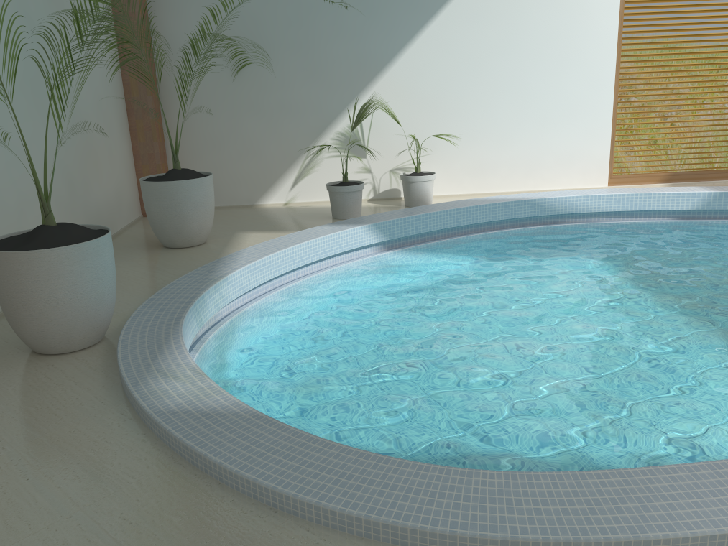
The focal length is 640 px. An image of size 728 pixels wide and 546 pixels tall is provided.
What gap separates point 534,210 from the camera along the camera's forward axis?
7.19 meters

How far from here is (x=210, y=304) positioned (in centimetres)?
447

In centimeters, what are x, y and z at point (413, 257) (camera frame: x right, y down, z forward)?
(49, -15, 625)

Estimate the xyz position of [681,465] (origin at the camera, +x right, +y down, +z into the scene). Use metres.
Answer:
(1.11, 0.67, 2.23)

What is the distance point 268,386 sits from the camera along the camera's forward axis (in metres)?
3.70

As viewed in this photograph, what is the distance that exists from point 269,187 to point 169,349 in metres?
4.62

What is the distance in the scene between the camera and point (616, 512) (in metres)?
2.00

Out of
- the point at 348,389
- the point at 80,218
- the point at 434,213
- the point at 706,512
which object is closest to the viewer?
the point at 706,512

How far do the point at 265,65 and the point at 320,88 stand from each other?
27.0 inches

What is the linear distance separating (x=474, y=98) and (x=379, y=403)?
16.9ft

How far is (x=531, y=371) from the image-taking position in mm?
3744

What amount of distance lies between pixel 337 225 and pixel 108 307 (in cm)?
290

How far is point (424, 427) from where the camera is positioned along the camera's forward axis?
3184mm

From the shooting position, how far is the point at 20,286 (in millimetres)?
3368

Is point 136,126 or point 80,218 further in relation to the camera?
point 136,126

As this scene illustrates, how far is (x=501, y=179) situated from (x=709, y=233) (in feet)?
7.86

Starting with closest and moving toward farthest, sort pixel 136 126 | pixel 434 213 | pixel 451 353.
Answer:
pixel 451 353 < pixel 434 213 < pixel 136 126

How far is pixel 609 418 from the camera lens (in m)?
3.19

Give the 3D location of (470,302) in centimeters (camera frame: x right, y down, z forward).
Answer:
(82, 23, 494)

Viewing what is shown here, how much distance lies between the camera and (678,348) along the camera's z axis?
13.0 ft

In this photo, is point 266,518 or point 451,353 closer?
point 266,518

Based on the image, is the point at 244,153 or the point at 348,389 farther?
the point at 244,153

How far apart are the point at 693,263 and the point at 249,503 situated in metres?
4.85
